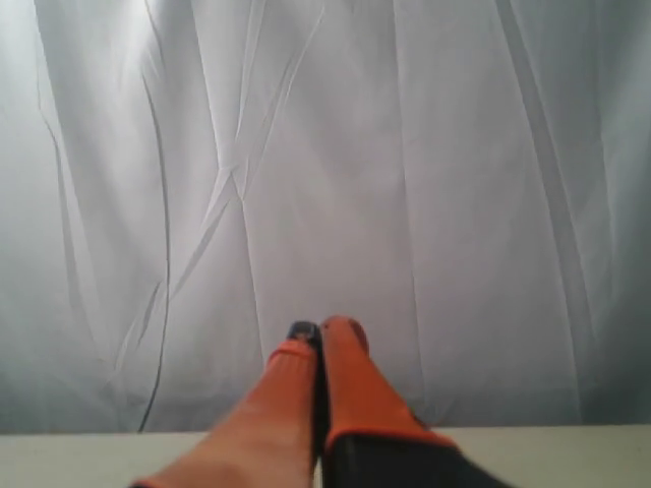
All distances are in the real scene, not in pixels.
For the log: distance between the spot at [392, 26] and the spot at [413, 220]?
26.9 cm
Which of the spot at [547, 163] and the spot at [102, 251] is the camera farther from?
the spot at [102, 251]
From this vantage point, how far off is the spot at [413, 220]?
72.9 cm
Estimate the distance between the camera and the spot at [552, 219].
70.8 cm
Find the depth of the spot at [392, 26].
68.4 cm
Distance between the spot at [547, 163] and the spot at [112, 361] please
73.9 cm
